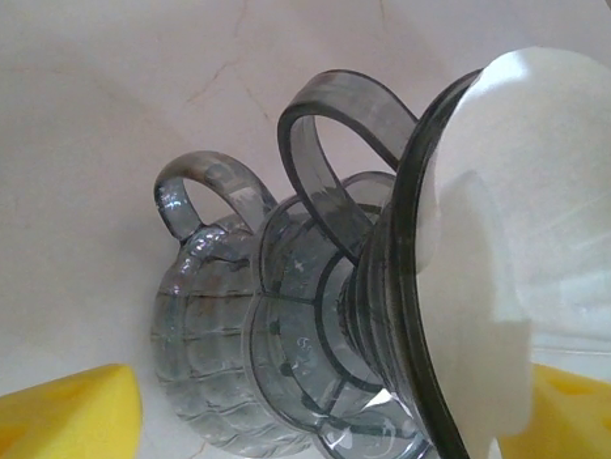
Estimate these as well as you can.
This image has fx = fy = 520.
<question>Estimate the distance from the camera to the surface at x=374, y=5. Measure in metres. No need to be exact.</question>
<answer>Approximately 0.35 m.</answer>
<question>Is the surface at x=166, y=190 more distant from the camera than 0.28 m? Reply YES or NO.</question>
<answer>NO</answer>
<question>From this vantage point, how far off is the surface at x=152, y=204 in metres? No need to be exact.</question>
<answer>Maybe 0.24 m.</answer>
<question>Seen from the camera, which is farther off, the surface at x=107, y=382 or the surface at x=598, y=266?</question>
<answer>Looks like the surface at x=598, y=266.</answer>
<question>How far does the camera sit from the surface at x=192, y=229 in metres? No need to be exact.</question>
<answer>Looks like 0.22 m.</answer>
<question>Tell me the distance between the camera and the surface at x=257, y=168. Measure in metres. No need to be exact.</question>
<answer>About 0.27 m.</answer>
